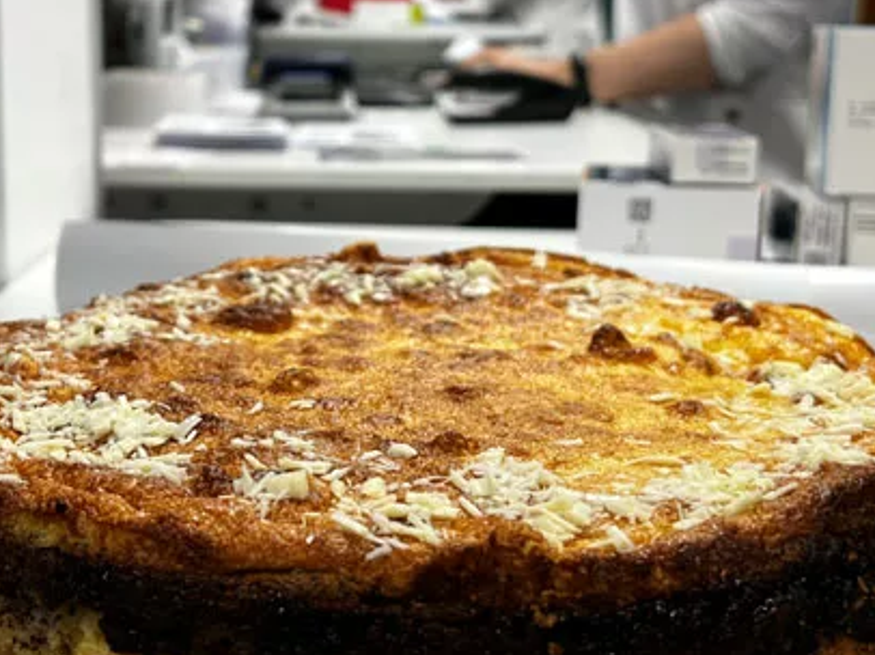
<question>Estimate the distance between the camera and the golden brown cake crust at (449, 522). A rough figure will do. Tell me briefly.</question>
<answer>535 mm or so.</answer>
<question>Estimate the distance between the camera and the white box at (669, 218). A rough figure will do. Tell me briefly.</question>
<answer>954 mm or so.</answer>
